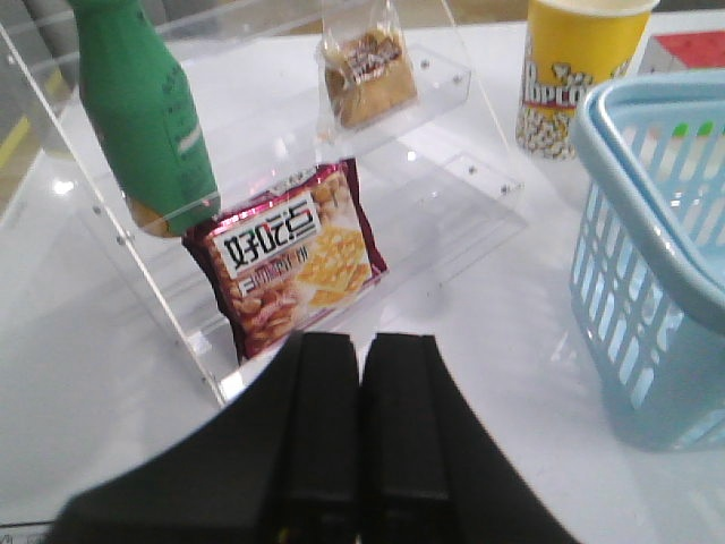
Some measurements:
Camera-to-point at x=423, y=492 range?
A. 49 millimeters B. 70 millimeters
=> B.
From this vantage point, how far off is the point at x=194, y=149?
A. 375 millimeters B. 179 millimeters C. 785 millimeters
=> A.
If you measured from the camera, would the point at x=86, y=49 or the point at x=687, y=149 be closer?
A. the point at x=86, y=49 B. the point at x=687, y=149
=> A.
